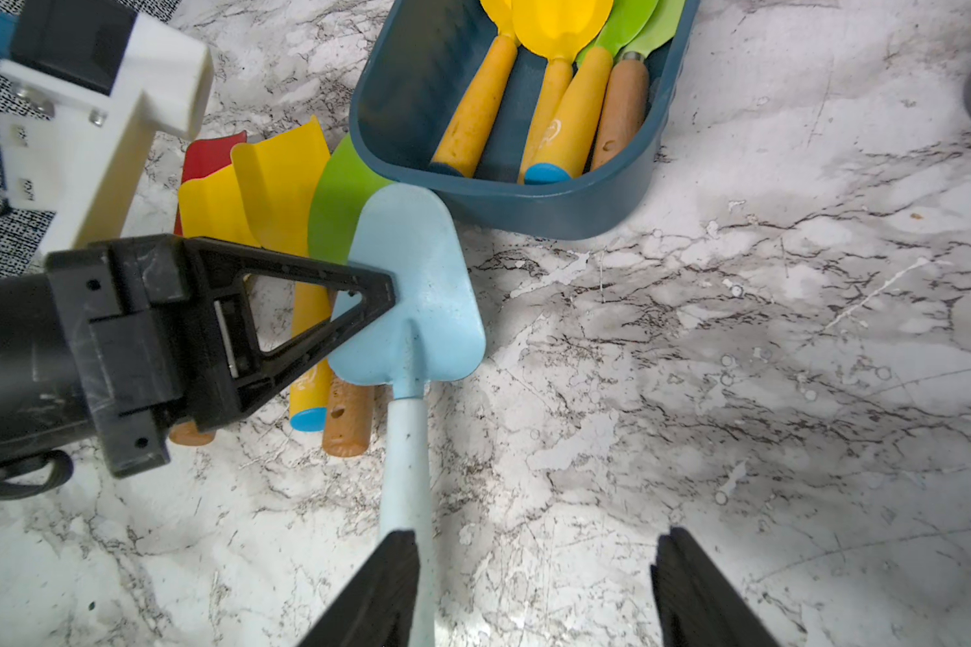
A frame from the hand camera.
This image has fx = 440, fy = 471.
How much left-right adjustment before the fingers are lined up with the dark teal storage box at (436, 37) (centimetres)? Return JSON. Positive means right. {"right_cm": -6.3}
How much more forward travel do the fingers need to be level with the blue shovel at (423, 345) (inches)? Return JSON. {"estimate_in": 4.6}
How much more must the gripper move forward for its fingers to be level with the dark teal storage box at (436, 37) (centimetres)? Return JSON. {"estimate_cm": 24.7}
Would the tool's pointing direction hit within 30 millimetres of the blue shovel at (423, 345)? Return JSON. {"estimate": false}
